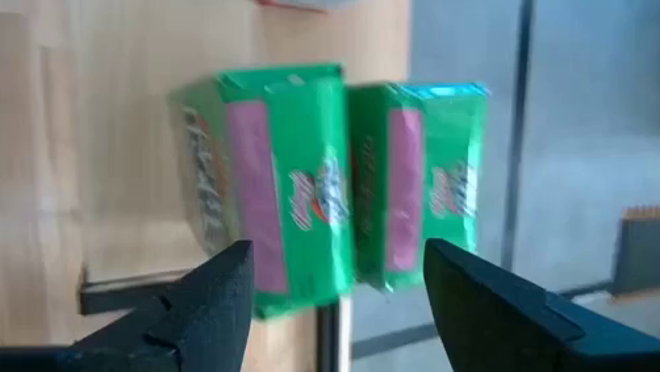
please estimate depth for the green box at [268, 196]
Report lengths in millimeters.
Looks like 116 mm.
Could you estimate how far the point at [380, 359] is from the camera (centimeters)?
I'd estimate 161.2 cm.
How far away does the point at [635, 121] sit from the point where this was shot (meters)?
Estimated at 2.081 m.
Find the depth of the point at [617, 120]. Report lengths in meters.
Roughly 2.012 m.
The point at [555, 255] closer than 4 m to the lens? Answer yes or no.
Yes
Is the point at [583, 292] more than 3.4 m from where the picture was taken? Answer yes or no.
No
